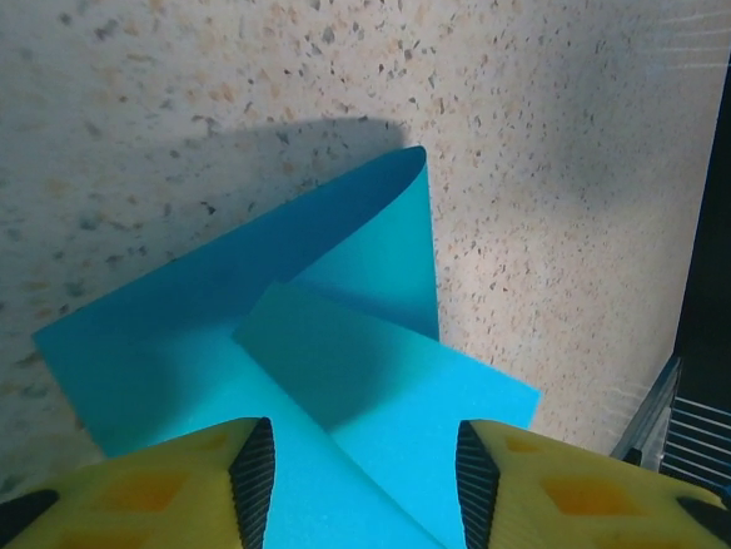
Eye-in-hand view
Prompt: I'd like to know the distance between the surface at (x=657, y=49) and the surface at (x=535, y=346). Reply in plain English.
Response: Roughly 20.9 cm.

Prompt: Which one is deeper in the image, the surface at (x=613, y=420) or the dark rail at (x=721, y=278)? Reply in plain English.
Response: The dark rail at (x=721, y=278).

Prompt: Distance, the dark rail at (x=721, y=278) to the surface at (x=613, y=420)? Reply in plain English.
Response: ~32.6 cm

